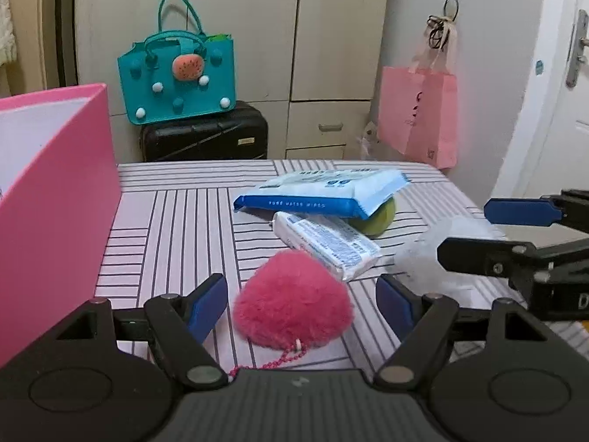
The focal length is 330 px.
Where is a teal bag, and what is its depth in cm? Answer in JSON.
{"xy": [178, 73], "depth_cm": 72.0}
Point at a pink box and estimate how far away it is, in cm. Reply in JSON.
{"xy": [32, 262], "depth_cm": 10.9}
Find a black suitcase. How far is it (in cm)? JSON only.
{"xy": [234, 135], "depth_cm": 86.7}
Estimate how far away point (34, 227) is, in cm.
11.4
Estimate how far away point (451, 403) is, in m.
0.046
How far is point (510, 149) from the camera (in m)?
0.675
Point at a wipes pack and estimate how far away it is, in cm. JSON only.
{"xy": [356, 192], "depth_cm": 21.8}
